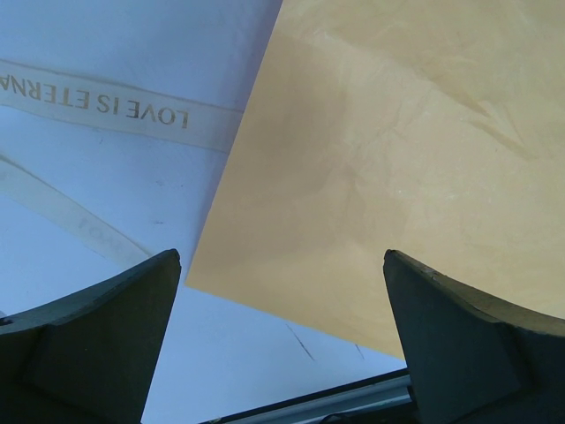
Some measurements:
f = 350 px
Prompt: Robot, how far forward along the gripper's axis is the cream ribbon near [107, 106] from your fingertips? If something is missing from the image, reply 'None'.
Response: That'd be 88 millimeters.

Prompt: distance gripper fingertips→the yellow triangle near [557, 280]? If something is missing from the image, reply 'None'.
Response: None

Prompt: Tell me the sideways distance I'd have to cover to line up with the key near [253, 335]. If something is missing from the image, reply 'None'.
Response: None

